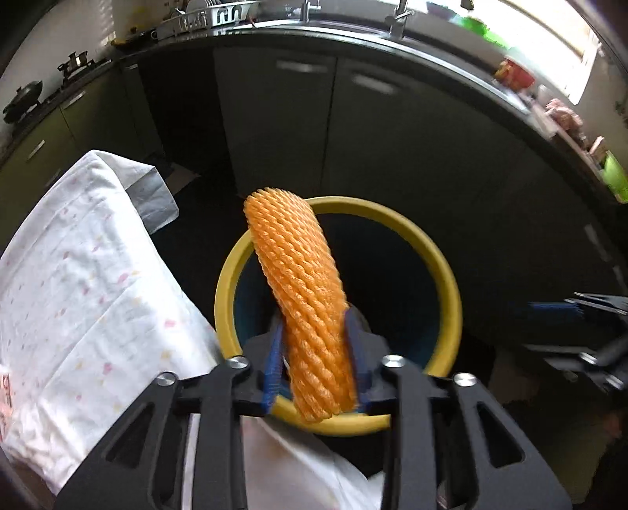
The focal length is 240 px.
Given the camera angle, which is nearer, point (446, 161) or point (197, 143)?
point (446, 161)

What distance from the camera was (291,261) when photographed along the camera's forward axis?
124 mm

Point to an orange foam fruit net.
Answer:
[302,297]

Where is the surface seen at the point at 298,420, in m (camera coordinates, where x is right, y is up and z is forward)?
(-0.009, -0.120, 0.150)

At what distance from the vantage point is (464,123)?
12.75 inches

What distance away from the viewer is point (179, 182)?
1129 mm

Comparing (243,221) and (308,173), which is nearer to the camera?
(308,173)

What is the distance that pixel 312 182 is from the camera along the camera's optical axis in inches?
27.68

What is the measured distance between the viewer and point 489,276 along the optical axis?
0.547 m

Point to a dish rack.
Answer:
(220, 15)

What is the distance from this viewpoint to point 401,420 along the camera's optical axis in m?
0.051

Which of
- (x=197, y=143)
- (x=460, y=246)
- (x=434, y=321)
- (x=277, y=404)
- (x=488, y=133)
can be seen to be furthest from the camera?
(x=197, y=143)

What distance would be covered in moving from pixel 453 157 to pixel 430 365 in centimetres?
40.5

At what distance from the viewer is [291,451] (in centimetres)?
12.8

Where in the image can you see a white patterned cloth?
[79,283]

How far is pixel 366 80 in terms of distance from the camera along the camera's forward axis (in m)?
0.363

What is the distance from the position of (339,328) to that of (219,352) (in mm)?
133

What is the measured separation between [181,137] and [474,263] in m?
1.241

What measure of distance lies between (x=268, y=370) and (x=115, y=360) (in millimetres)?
141

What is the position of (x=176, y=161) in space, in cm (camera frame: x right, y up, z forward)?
(-74.7, 54.3, 111.8)
